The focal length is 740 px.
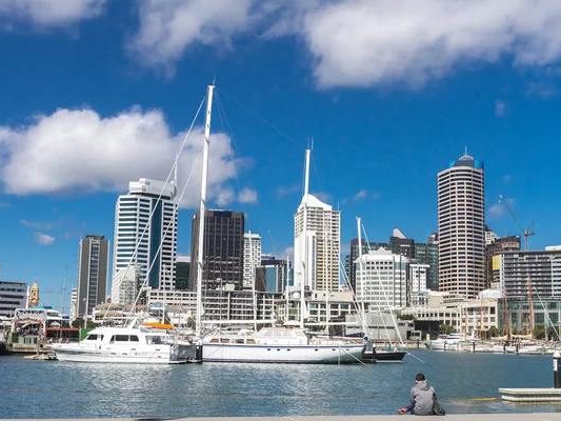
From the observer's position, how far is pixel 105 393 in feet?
169

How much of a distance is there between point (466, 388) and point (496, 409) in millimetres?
27723

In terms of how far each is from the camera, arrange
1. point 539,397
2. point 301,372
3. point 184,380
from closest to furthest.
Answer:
point 539,397, point 184,380, point 301,372

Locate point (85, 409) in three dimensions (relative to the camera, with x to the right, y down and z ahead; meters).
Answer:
(-11.01, 11.29, 41.90)

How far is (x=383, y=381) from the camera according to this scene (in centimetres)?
7020

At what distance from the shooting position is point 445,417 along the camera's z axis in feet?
79.3

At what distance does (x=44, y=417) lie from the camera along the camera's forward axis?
38.8 meters

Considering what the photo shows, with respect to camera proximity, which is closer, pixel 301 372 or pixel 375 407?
pixel 375 407

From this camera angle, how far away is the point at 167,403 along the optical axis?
148 feet

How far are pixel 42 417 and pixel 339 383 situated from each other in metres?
32.9

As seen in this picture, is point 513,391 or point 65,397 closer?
point 513,391

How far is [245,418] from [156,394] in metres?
28.3

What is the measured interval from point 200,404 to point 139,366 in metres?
36.6

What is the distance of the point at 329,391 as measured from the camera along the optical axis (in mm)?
59103

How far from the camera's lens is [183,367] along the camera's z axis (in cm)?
7980

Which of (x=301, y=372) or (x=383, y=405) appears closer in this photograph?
(x=383, y=405)

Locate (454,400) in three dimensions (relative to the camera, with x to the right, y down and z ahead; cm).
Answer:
(1060, 1161, 4510)

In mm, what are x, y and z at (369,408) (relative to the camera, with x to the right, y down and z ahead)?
(5042, 11188, 41660)

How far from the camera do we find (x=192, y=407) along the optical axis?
43180mm

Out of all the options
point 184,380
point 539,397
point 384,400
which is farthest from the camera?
point 184,380

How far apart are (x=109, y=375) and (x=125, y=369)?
21.1 ft

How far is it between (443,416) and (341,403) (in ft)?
71.2

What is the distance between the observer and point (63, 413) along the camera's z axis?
40.6m
